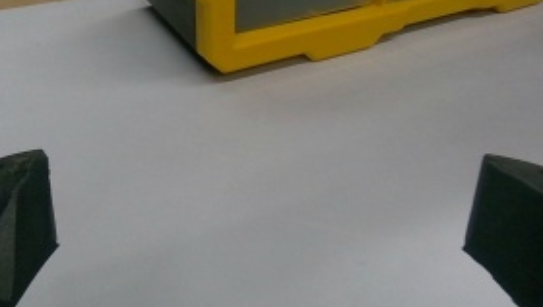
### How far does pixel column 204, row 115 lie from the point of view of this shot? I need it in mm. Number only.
230

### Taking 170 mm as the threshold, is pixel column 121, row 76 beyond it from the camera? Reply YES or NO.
YES

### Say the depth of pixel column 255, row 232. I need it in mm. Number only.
173

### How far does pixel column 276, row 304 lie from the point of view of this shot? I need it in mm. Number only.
150

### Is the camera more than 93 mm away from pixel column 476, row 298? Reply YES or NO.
YES

